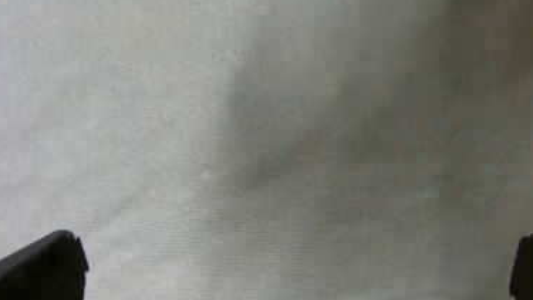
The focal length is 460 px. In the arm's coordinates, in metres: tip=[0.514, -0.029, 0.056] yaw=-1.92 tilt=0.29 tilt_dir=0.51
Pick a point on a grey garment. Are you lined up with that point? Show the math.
Grey garment: at (329, 77)
Spot straight below the gripper: (339, 152)
Offset right in the picture: about -0.004 m
Offset up in the picture: about 0.025 m
Picture right, in the arm's axes = (cos(yaw), sin(yaw)) = (cos(-1.92), sin(-1.92)) = (-0.342, -0.940)
Picture up, in the arm's axes = (-sin(yaw), cos(yaw)) = (0.940, -0.342)
Move = offset right * picture right + offset up * picture up = -0.004 * (-0.342, -0.940) + 0.025 * (0.940, -0.342) = (0.025, -0.005) m
Target = tip + move = (0.514, -0.029) + (0.025, -0.005) = (0.539, -0.034) m
Distance to move = sqrt(0.025^2 + (-0.005)^2) = 0.025 m
Lined up (within 0.02 m)? 0.025 >= 0.02, so no
